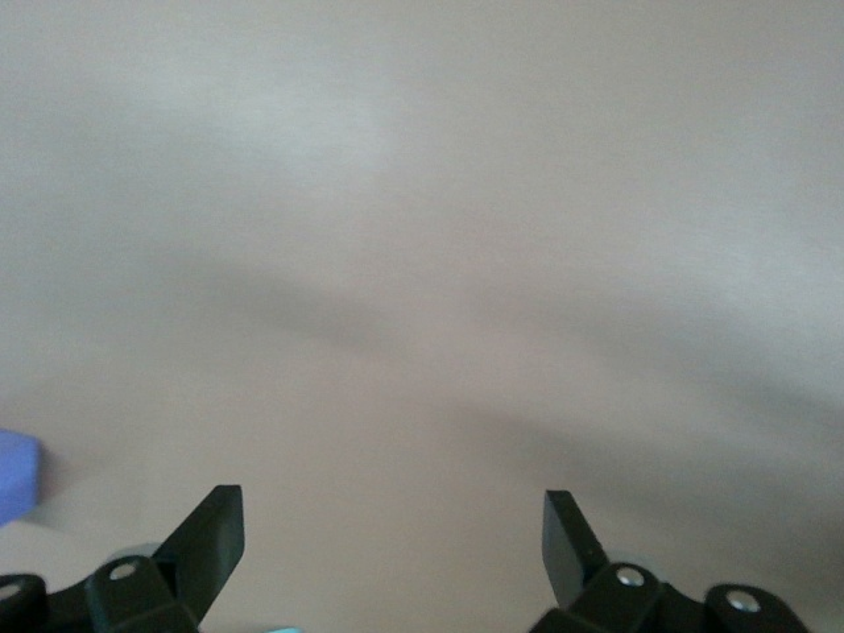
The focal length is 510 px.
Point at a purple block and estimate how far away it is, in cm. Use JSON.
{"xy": [19, 449], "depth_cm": 35.9}
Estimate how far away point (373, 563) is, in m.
0.36
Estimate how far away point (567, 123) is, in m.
0.29
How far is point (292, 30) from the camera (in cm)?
29.5
